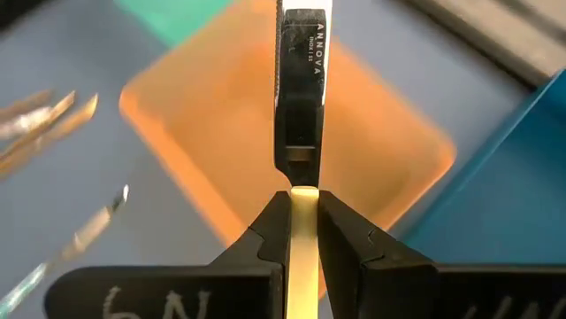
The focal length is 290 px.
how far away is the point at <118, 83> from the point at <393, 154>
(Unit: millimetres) ~330 mm.
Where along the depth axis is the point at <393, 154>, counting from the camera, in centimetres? ~29.2 cm.
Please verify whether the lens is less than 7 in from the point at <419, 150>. Nope.
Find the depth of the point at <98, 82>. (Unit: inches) ~14.0 in.
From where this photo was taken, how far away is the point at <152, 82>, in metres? ~0.281 m.
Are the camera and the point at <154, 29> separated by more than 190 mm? Yep.
